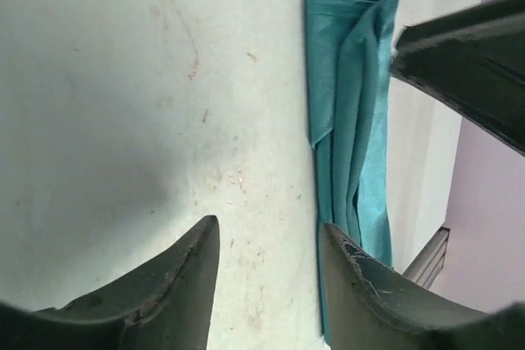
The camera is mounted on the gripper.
Question: Determine the axial distance between the fingertips and the fabric at pixel (x=350, y=9). I need it in millimeters. Reply in plain English.
Answer: The along-axis distance from the fingertips to the fabric at pixel (x=350, y=9) works out to 120 mm.

Question: hand lined up w/ the fabric at pixel (x=350, y=9) to within 30 mm?
Answer: No

